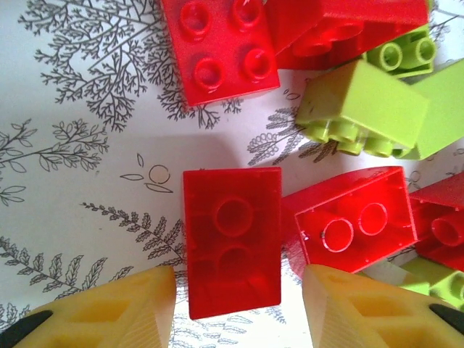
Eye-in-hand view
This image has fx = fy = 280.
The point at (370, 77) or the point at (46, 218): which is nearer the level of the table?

The point at (46, 218) is lower.

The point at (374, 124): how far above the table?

It's 0.031 m up.

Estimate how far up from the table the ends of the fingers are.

The drop is 0.022 m.

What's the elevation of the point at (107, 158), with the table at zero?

Its height is 0.000 m.

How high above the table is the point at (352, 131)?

It's 0.028 m up.

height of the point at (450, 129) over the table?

Its height is 0.016 m.

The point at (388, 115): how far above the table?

It's 0.031 m up.

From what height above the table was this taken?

It's 0.108 m up.

